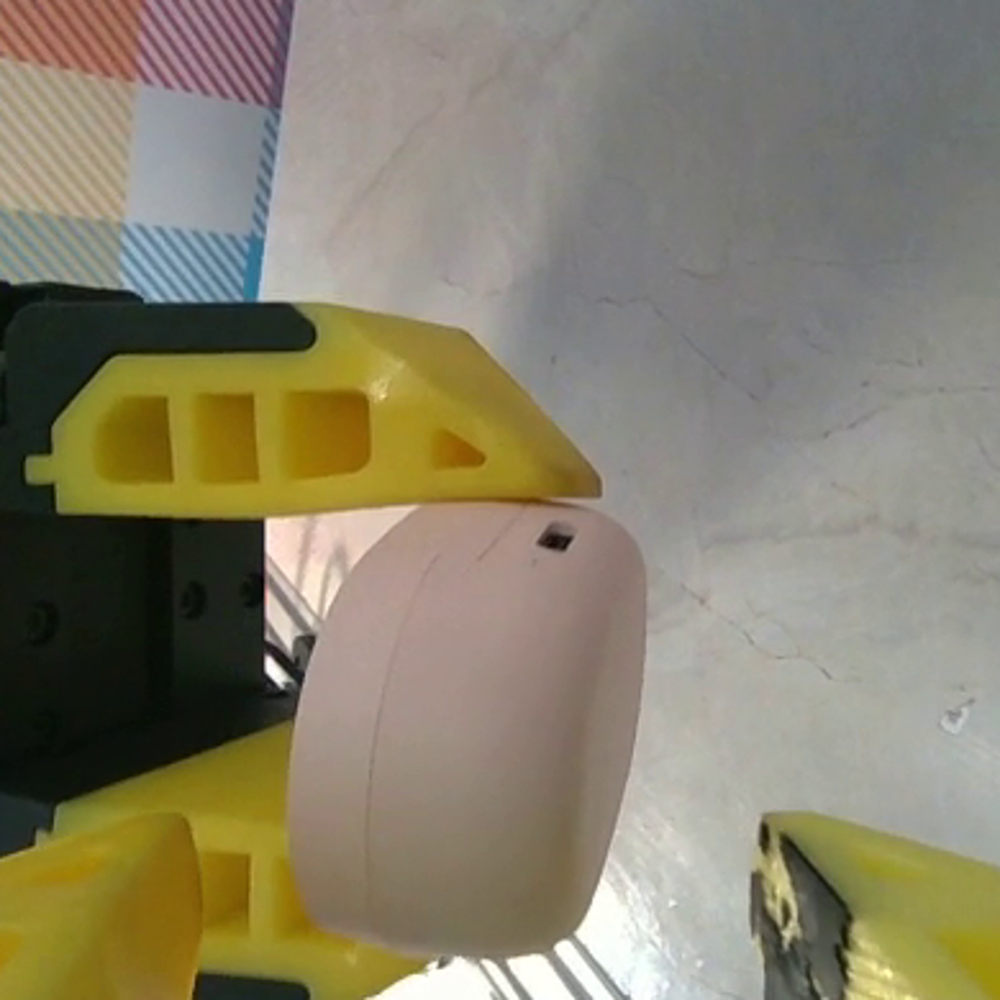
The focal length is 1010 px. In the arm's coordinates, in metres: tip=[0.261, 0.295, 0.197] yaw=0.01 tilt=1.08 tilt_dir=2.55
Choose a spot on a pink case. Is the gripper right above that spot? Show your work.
Pink case: at (478, 667)
Where the gripper would land: (503, 859)
Error right in the image ≈ -0.002 m
Error up in the image ≈ 0.018 m
Image right, in the arm's axes = (cos(yaw), sin(yaw)) = (cos(0.01), sin(0.01)) = (1.000, 0.010)
Image up, in the arm's axes = (-sin(yaw), cos(yaw)) = (-0.010, 1.000)
Move = error right · image right + error up · image up = -0.002 · (1.000, 0.010) + 0.018 · (-0.010, 1.000) = (-0.002, 0.018) m
New position = tip + move = (0.261, 0.295) + (-0.002, 0.018) = (0.259, 0.313) m
Length of the move = √((-0.002)² + 0.018²) = 0.018 m
Lined up (within 0.02 m)? 0.018 < 0.02, so yes
